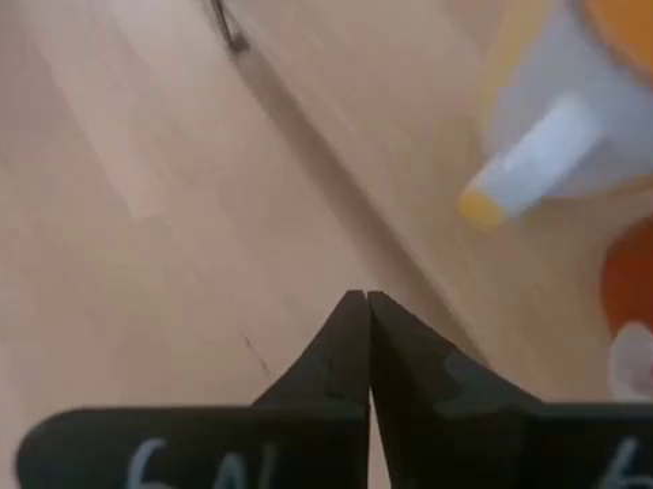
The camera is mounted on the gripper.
Pixel (97, 101) closer than 10 centimeters to the lens?
Options: Yes | No
-> No
Tell me which of pixel (286, 241) and pixel (410, 201) sits nearer to the lens.
Options: pixel (286, 241) | pixel (410, 201)
-> pixel (410, 201)
At what distance from the camera does pixel (36, 131) appear?
Options: 45.5 centimeters | 25.3 centimeters
-> 25.3 centimeters
Which of the two, pixel (275, 273) or pixel (429, 152), is further from the camera?
Options: pixel (275, 273) | pixel (429, 152)
-> pixel (275, 273)
